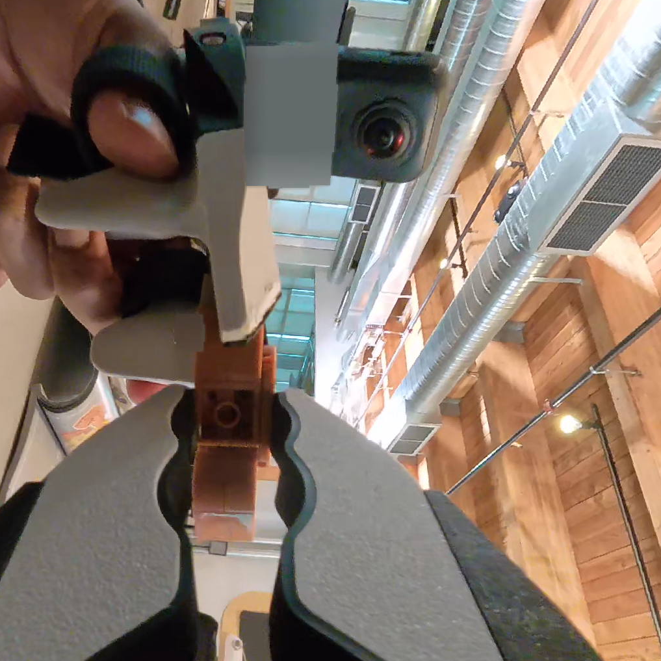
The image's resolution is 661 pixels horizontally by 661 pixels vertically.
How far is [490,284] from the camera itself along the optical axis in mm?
3803

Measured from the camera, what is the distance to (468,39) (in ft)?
18.576

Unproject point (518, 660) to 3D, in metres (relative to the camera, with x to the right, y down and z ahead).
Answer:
(0.024, 0.042, 0.065)

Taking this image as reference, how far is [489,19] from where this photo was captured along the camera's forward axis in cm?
508.7

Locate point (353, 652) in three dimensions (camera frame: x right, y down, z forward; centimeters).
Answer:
(0.3, 4.1, 6.1)

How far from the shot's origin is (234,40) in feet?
0.534

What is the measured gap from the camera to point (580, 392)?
405.5 centimetres

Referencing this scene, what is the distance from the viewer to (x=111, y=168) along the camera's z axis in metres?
0.148

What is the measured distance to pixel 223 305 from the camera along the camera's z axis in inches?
4.63

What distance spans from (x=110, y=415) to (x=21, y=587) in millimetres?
306

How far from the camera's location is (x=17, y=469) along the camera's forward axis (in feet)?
0.862

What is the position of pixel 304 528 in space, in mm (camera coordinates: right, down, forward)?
(-4, 33, 81)

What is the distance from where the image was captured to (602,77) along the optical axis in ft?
9.931
